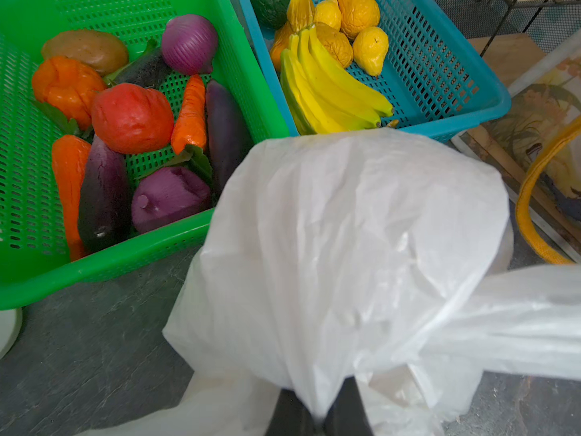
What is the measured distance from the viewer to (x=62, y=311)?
28.8 cm

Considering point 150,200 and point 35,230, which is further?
point 35,230

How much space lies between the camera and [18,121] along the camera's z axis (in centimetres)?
30.5

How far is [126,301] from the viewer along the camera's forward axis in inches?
11.45

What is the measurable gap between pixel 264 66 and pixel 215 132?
85mm

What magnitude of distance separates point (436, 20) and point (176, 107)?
369 millimetres

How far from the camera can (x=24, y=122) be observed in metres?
0.311

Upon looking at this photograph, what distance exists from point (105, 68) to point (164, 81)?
0.066m

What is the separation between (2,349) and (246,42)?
0.339 metres

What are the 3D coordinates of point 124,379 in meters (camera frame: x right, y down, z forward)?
(-0.146, 0.133, 0.265)

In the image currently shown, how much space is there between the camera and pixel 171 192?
10.10 inches

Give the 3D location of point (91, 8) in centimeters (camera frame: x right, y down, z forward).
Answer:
(-25.8, -25.6, 36.6)

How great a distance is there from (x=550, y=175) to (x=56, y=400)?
51.9 centimetres

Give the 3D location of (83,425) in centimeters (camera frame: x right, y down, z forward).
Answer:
(-16.9, 16.0, 25.3)

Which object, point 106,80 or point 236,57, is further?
point 106,80

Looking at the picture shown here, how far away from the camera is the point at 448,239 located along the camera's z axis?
61 mm

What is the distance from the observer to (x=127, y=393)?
26.1 cm

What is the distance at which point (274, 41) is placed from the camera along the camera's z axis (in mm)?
400

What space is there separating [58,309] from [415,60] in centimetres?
51.9

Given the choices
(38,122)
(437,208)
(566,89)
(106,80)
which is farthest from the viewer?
(106,80)

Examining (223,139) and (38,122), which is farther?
(38,122)

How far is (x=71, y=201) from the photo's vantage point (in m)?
0.300

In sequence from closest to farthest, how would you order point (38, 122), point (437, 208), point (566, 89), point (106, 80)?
point (437, 208) < point (566, 89) < point (38, 122) < point (106, 80)
